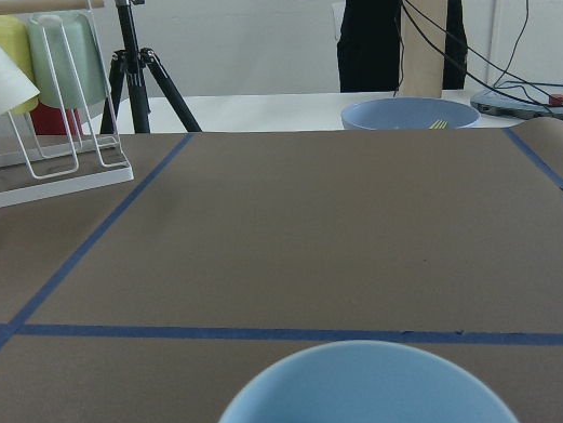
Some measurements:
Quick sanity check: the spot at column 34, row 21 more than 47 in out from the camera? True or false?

False

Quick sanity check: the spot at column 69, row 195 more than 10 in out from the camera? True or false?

True

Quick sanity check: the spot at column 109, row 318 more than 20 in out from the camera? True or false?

False

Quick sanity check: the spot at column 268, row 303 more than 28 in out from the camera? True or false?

False

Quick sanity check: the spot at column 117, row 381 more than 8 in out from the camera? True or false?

True

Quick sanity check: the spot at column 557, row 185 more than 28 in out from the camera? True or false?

False

